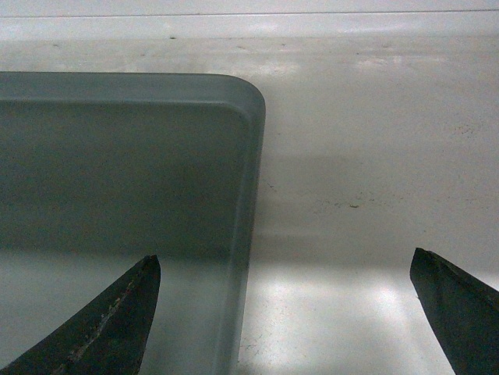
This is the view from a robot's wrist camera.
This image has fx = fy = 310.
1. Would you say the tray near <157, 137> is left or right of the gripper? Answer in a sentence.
To center on the tray near <157, 137>, the arm must translate left.
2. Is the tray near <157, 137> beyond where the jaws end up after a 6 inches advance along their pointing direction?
No.
